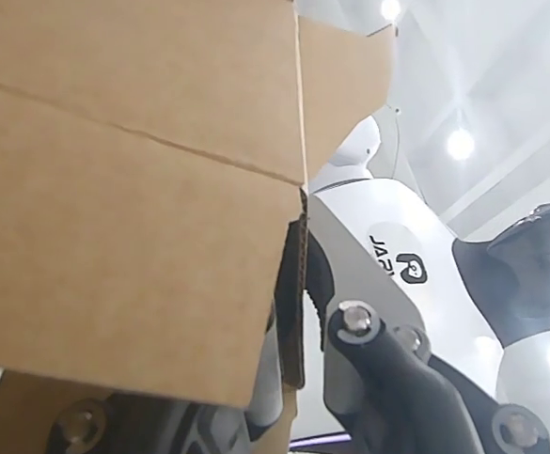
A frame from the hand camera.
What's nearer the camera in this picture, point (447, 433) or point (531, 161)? point (447, 433)
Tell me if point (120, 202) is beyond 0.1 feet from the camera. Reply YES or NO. YES
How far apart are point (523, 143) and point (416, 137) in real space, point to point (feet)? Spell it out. four feet
